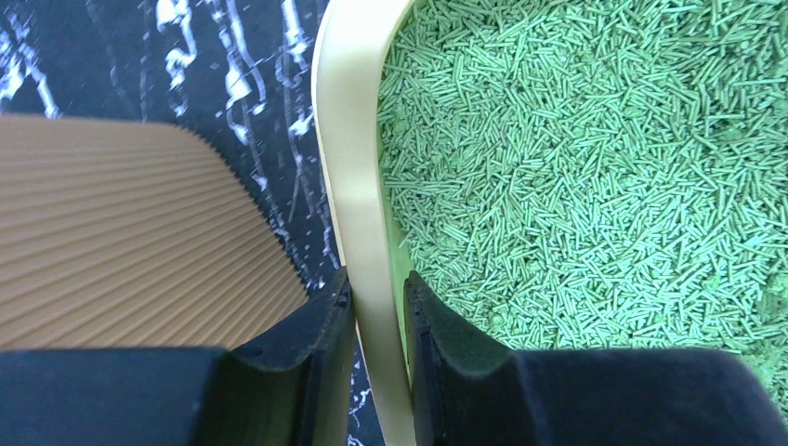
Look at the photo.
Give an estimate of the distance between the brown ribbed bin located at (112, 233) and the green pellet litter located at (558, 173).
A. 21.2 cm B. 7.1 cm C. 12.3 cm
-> A. 21.2 cm
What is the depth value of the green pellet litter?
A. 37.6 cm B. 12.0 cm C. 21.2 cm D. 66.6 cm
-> C. 21.2 cm
